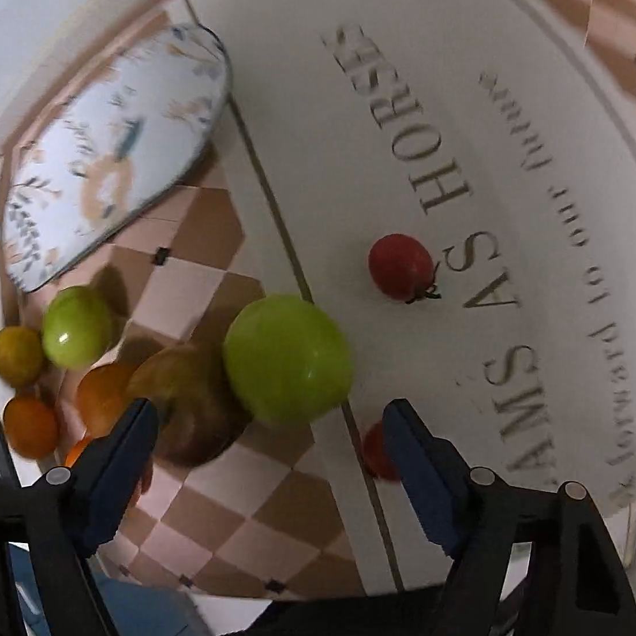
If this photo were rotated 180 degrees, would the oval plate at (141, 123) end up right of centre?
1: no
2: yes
2
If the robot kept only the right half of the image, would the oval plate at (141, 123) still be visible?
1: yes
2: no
2
